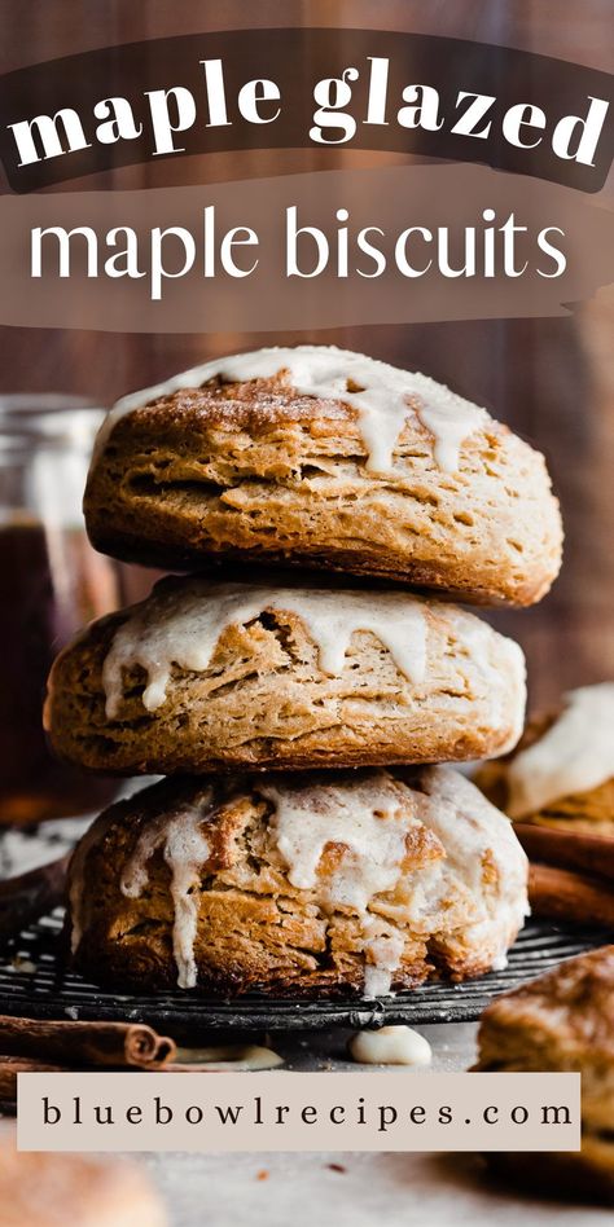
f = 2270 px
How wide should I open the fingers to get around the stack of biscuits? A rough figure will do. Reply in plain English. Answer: The estimated width of the stack of biscuits is 73 millimeters.
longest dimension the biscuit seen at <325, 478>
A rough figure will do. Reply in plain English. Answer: In the real world, the longest dimension of the biscuit seen at <325, 478> is about 71 millimeters.
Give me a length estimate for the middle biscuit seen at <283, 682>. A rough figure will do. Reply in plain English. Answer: Along its longest axis, the middle biscuit seen at <283, 682> measures 73 millimeters.
